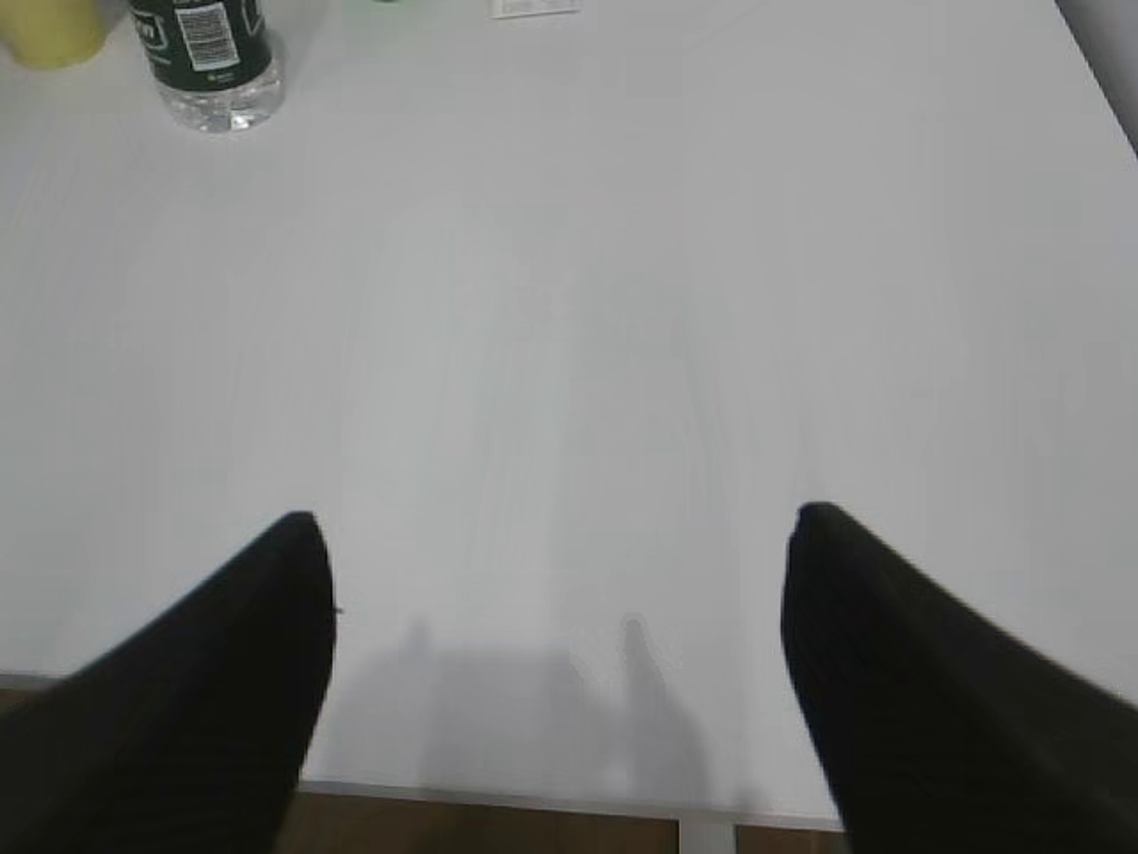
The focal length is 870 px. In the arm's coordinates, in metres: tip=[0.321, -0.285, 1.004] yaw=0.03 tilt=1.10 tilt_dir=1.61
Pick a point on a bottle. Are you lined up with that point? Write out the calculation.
Bottle: at (216, 66)
Going straight down, the gripper lands at: (570, 844)
Offset right in the image ≈ -0.152 m
Offset up in the image ≈ 0.310 m
Image right, in the arm's axes = (cos(yaw), sin(yaw)) = (cos(0.03), sin(0.03)) = (1.000, 0.030)
Image up, in the arm's axes = (-sin(yaw), cos(yaw)) = (-0.030, 1.000)
Move = offset right × image right + offset up × image up = -0.152 × (1.000, 0.030) + 0.310 × (-0.030, 1.000) = (-0.161, 0.305) m
New position = tip + move = (0.321, -0.285) + (-0.161, 0.305) = (0.160, 0.020) m
Distance to move = √((-0.161)² + 0.305²) = 0.345 m
Lined up (within 0.02 m)? 0.345 ≥ 0.02, so no
